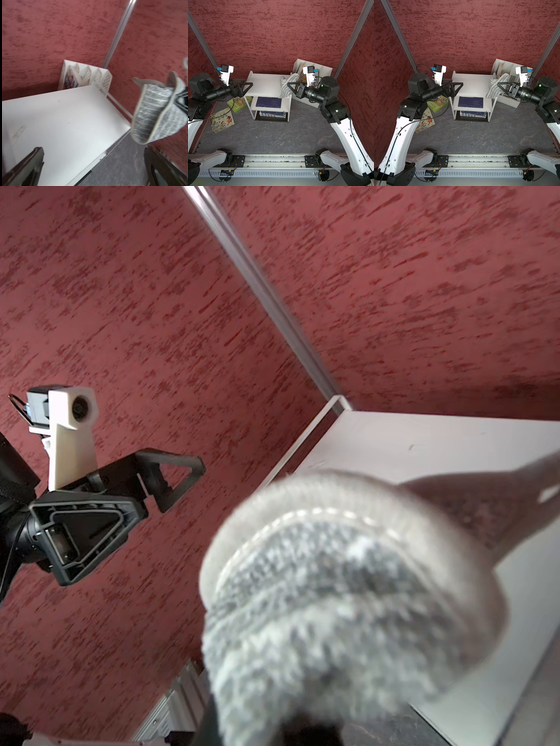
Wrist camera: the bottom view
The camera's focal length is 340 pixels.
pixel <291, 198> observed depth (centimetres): 60.2
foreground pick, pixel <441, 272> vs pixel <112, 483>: pixel <112, 483>
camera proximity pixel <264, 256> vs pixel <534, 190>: pixel <534, 190>
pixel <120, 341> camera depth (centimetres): 68.3
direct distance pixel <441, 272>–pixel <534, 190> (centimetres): 14.5
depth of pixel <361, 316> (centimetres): 71.3
